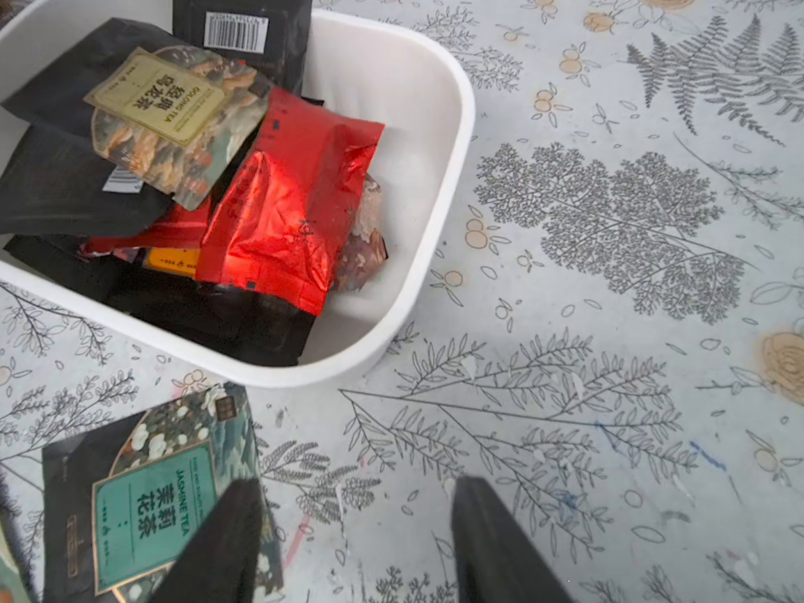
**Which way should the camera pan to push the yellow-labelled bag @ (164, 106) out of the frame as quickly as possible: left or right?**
right

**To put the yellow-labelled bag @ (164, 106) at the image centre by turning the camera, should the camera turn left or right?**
left

